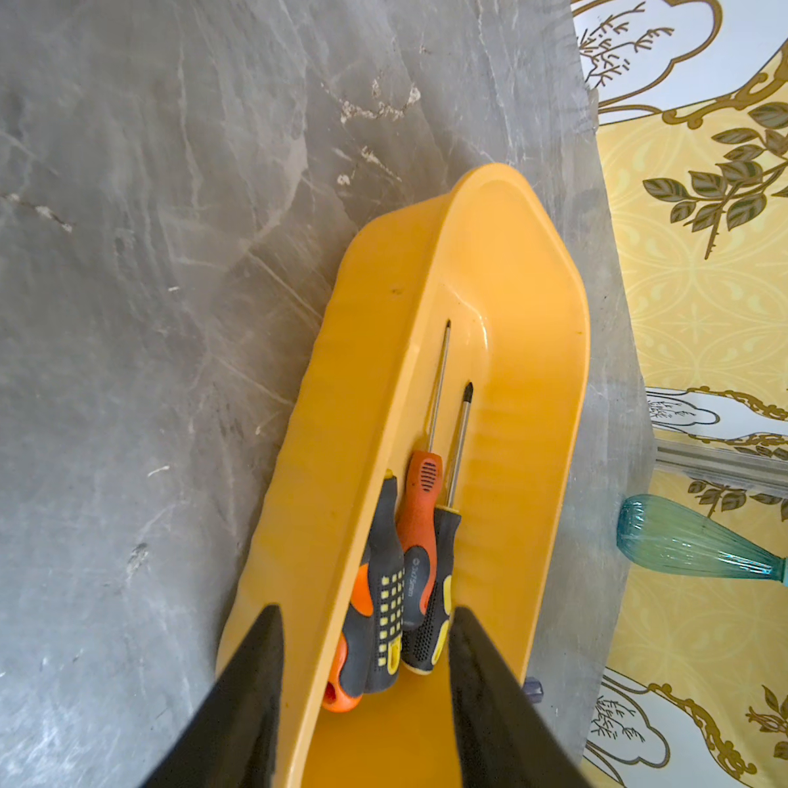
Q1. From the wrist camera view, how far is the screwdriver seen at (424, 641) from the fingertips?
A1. 6.6 inches

